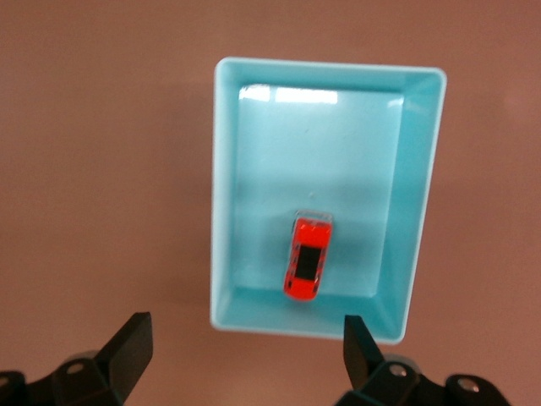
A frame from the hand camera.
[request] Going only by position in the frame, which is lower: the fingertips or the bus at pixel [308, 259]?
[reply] the fingertips
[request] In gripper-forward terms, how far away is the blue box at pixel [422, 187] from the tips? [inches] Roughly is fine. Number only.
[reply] 8
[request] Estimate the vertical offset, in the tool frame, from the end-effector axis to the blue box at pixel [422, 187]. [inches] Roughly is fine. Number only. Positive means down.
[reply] -2
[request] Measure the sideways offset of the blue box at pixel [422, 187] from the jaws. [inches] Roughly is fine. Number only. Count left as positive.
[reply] -7
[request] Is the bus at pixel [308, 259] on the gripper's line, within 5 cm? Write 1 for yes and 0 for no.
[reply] 0
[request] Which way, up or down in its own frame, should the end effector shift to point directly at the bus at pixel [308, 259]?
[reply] down
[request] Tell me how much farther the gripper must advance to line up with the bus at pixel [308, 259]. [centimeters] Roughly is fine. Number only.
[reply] 27
